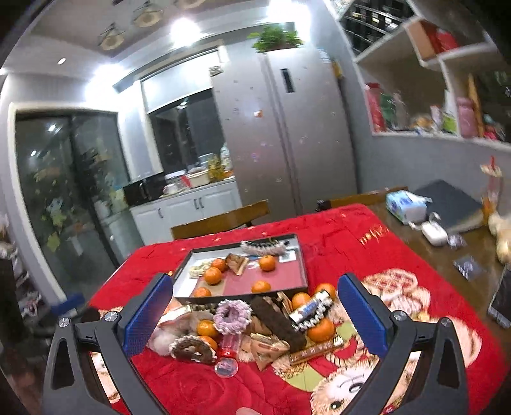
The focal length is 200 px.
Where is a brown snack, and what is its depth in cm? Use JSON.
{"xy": [236, 262], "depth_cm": 46.7}
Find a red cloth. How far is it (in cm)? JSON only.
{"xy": [331, 235], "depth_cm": 52.3}
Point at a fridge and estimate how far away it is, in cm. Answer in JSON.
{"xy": [279, 101], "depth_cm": 118.7}
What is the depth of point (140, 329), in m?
0.07
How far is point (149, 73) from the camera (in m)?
1.72
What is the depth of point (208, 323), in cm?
29.7
